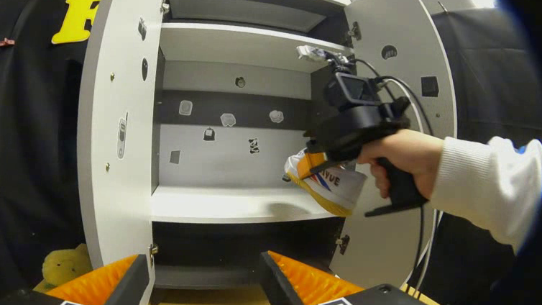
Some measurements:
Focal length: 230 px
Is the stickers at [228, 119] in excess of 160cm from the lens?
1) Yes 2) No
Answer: 2)
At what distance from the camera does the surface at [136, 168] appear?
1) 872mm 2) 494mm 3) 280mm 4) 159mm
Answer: 3)
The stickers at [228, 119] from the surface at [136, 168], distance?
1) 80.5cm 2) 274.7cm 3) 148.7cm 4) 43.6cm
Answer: 4)
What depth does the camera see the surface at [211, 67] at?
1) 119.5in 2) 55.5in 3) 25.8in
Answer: 3)
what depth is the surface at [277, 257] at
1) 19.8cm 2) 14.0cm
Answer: 2)
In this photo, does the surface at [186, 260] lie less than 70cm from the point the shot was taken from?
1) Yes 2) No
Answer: 1)
